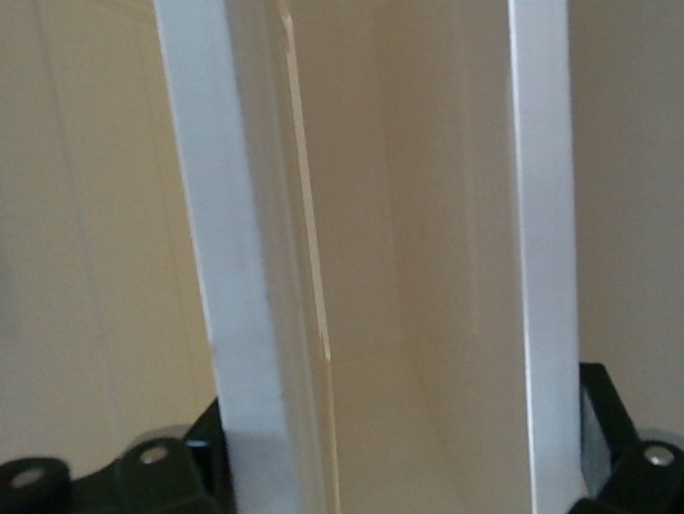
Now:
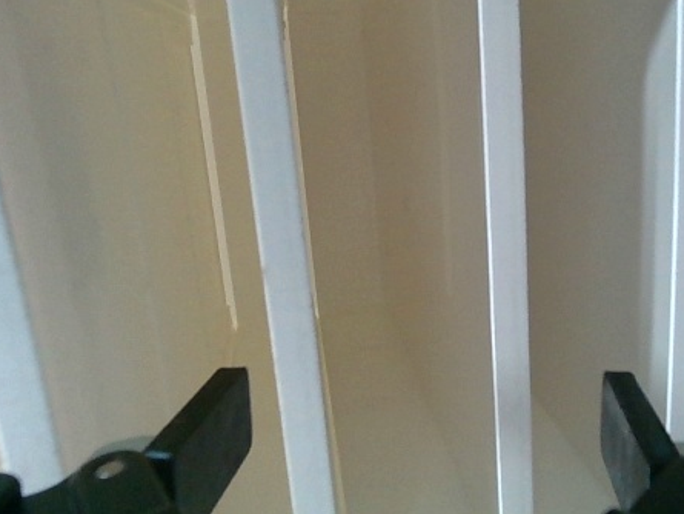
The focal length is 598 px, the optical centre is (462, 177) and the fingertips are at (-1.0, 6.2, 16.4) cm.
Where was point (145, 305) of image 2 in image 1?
[91, 371]
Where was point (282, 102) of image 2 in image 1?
[230, 89]
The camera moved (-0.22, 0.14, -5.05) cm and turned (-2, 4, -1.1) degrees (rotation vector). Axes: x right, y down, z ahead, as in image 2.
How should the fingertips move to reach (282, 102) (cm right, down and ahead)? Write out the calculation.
In image 1: (230, 89)
Lens distortion: small
Corrected for the turn = (230, 89) rotated by (2, -4, 1.1) degrees = (181, 60)
Parallax in x = 181 - 282 = -101 px
Pixels from centre = 181 - 462 = -281 px
Depth = (focal length * move right - pixels from centre * move ahead) / parallax = (598 * (-0.22) - (-281) * (-5.05)) / (-101) = (-131.56 - 1419.05) / (-101) = -1550.61 / (-101) = 15.4 cm
Right of the camera = (x - centre x) * depth / focal length = (282 - 462) * 15.4 / 598 = -4.6 cm
Down from the camera = (y - centre y) * depth / focal length = (102 - 177) * 15.4 / 598 = -1.9 cm
From the fingertips = (right, down, depth) - fingertips = (-4.6, -1.9, 15.4) - (-1.0, 6.2, 16.4) = (-3.6, -8.1, -1.0) cm
Between the fingers? no
